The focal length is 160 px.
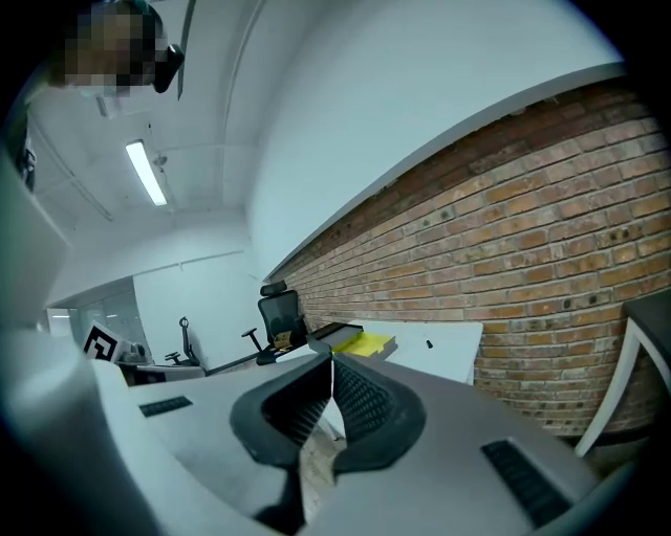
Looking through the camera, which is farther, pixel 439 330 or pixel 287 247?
pixel 287 247

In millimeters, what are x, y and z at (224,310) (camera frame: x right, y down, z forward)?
(-2011, 654, 2471)

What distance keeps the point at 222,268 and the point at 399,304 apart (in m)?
3.04

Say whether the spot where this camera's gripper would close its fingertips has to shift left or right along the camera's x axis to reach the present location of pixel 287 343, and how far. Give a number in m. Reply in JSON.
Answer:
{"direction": "left", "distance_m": 0.503}

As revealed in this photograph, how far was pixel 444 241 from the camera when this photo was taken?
55.9 cm

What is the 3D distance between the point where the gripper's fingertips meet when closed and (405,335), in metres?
0.67

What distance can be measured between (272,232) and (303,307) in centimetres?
96.9

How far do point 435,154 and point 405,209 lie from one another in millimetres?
271

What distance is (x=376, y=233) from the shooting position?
819 millimetres

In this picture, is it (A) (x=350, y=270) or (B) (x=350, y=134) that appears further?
(A) (x=350, y=270)

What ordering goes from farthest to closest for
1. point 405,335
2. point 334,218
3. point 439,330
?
point 334,218
point 405,335
point 439,330

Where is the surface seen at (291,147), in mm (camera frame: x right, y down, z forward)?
(-351, -1011, 1029)

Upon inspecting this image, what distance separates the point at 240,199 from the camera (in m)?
2.70

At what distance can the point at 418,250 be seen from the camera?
2.153 feet

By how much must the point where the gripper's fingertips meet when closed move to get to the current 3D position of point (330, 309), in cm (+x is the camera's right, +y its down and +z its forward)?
(-4.2, 25.7, 126.0)

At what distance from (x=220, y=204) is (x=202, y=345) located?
274.1cm

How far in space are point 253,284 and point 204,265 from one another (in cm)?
97.8

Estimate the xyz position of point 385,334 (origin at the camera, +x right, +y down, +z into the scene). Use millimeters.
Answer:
(241, 298, 732)

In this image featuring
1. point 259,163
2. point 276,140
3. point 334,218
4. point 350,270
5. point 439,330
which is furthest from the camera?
point 259,163

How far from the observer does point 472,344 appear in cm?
39.6

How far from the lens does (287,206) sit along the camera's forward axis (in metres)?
1.29

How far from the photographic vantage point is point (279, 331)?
1732 millimetres

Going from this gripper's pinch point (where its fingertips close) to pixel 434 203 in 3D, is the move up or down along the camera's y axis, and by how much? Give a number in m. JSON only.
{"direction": "up", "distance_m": 0.341}

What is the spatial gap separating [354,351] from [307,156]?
1184 mm

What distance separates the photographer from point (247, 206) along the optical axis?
8.745 ft

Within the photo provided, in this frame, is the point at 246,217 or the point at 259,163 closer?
the point at 259,163

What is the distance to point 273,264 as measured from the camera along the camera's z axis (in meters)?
2.01
